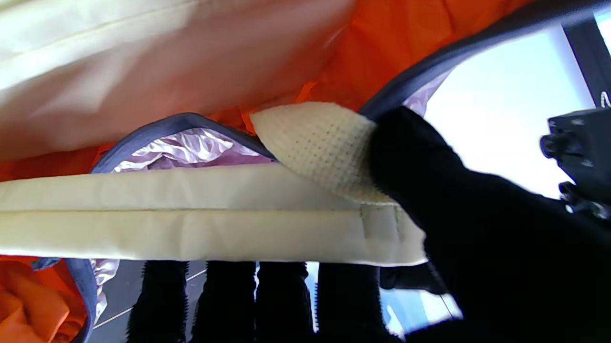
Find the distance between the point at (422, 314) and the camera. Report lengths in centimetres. 82.7 cm
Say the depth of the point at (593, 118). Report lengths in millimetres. 160 mm
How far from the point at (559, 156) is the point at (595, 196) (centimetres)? 3.4 cm
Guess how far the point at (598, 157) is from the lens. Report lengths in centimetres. 16.3 cm
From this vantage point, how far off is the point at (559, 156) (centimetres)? 18.8 cm
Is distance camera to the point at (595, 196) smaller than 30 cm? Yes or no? yes
